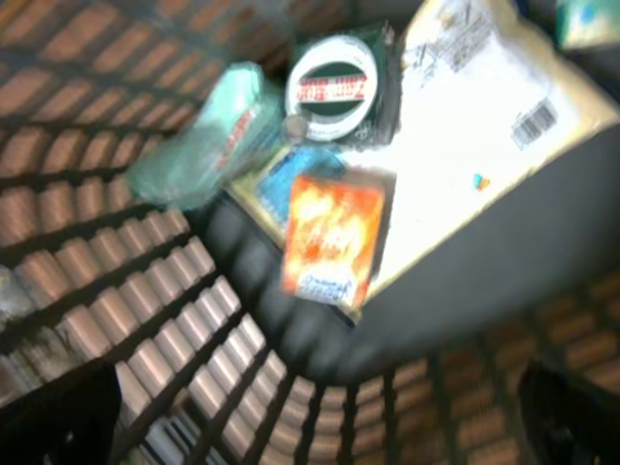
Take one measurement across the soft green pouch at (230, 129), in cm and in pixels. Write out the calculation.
Actual span: about 10.3 cm
Endpoints: (157, 205), (274, 86)
Apparent span = sqrt((274 - 157)^2 + (205 - 86)^2) = 167 px
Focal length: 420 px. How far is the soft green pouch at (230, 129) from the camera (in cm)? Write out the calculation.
Depth = focal length * actual span / apparent span = 420 * 10.3 / 167 = 25.9 cm
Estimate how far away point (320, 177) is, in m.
0.257
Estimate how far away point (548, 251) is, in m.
0.285
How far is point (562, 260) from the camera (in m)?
0.283
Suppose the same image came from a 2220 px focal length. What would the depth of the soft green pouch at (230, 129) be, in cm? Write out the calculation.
Depth = focal length * actual span / apparent span = 2220 * 10.3 / 167 = 136.9 cm
